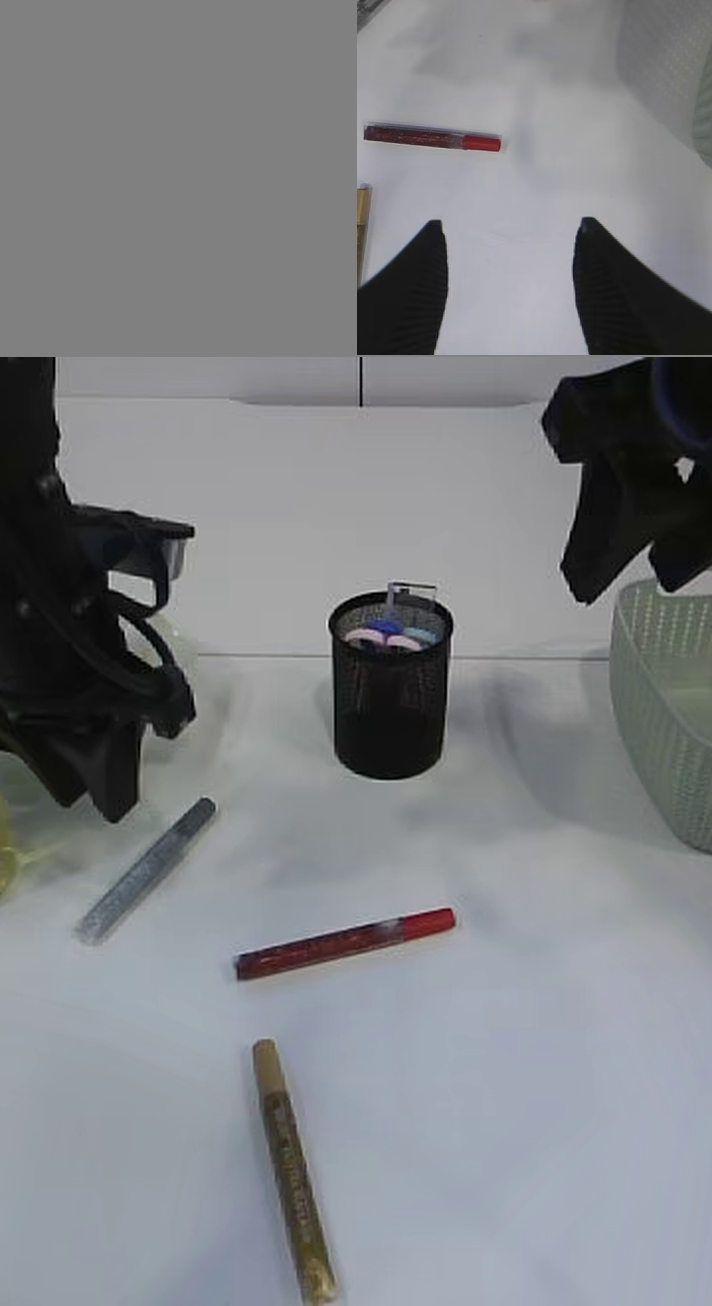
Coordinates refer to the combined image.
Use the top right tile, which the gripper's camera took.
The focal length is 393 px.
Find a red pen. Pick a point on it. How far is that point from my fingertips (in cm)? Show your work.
Where the fingertips would meet: at (509, 230), depth ≈ 12.1 cm
Red pen: at (432, 137), depth ≈ 35.9 cm
Forward = object depth - fingertip depth = 35.9 - 12.1 = 23.8 cm
Right of the fingertips ≈ -7.2 cm
Down from the fingertips ≈ -3.5 cm
Straight-line distance = √(forward² + right² + down²) = √(23.8² + (-7.2)² + (-3.5)²) = 25.1 cm
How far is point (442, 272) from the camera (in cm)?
11.0
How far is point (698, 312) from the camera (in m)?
0.07
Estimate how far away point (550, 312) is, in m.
0.35
